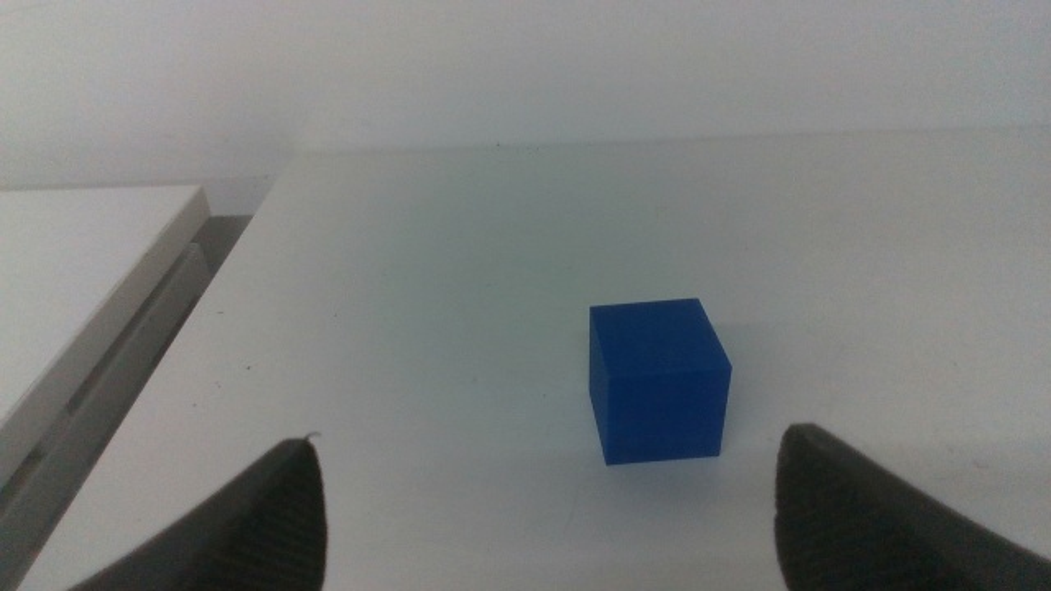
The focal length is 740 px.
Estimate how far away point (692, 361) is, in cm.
29.4
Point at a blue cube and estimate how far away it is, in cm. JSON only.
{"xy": [657, 378], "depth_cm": 29.0}
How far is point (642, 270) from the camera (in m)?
0.45
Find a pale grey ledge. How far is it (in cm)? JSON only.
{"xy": [89, 296], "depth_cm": 44.4}
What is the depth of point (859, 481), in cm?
9.4
